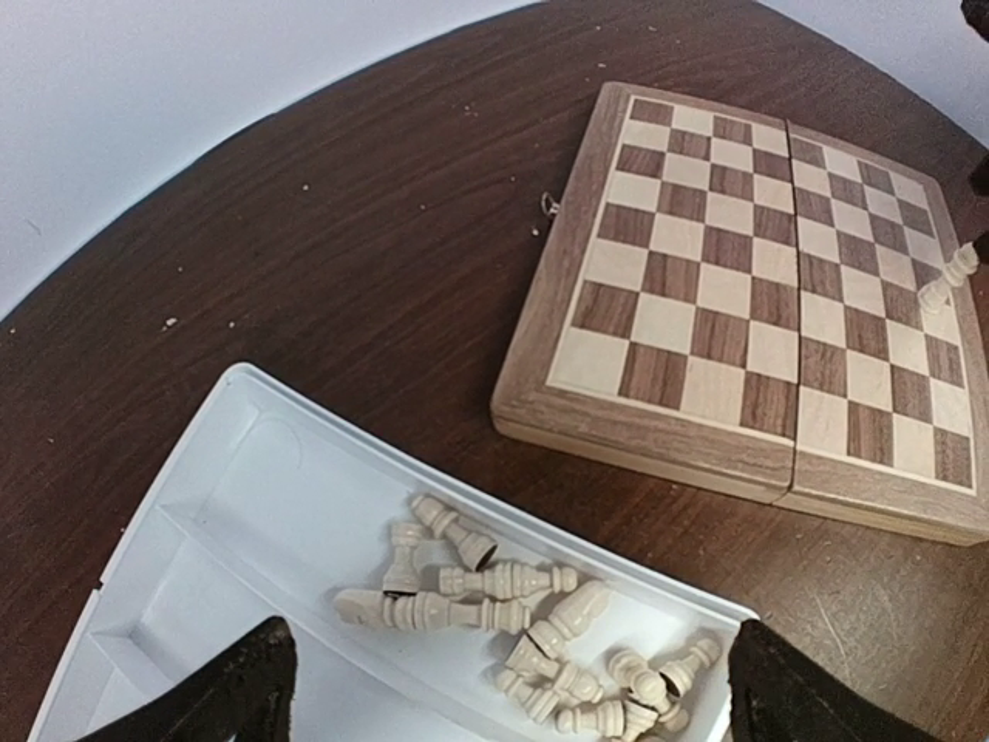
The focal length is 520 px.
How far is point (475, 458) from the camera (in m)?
0.250
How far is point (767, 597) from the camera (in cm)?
21.0
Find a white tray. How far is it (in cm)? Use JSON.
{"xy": [266, 513], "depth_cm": 23.8}
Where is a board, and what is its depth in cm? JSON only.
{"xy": [727, 336], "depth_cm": 24.4}
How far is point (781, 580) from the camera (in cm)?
21.3
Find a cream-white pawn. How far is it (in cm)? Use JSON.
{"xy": [475, 547], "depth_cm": 21.4}
